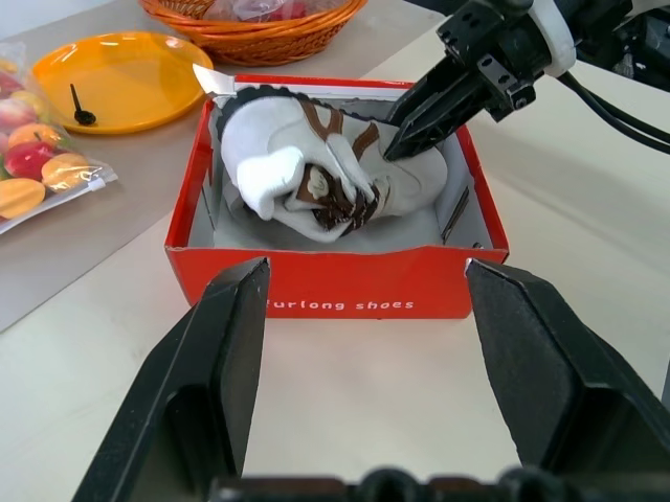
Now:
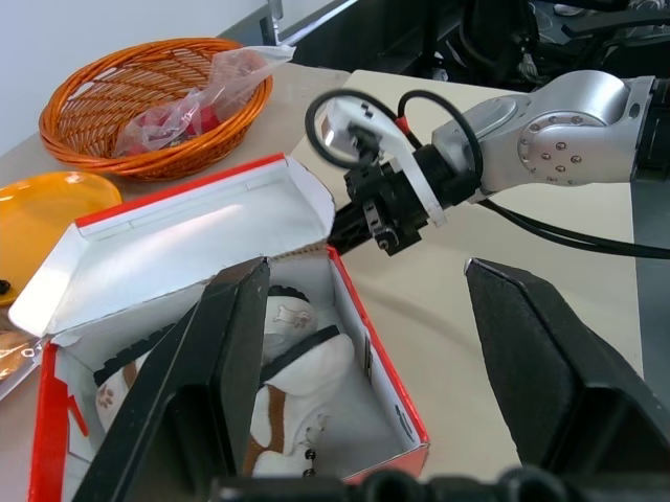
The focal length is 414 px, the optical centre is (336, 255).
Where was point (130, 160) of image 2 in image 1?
[215, 25]
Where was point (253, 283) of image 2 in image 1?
on the gripper
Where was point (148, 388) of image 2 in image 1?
on the gripper
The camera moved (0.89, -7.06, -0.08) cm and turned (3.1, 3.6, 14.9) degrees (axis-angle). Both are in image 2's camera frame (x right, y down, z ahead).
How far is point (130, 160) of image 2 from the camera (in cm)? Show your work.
Match in image 1: (215, 25)
Lens distortion: small
With the camera's turn undone = (215, 25) rotated by (-3.1, -3.6, -14.9) degrees = (137, 90)
Shift in y = 90 - 160 = -70 px
Pixels from centre = 90 - 255 = -165 px
Depth = (focal length * move down - pixels from centre * move ahead) / shift = (414 * (-7.06) - (-165) * (-0.08)) / (-70) = (-2922.84 - 13.2) / (-70) = -2936.04 / (-70) = 41.9 cm
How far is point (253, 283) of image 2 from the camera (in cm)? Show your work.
Match in image 1: it moves with the camera, so can't triangulate
Depth ~ 8.5 cm
